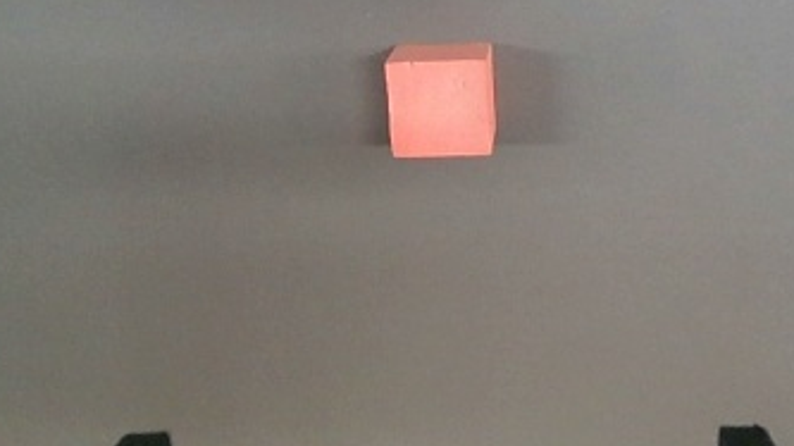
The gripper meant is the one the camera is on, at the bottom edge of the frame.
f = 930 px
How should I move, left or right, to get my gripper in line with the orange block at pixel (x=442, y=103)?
Left for the orange block at pixel (x=442, y=103).
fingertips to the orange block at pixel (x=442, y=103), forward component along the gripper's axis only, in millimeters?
395 mm.
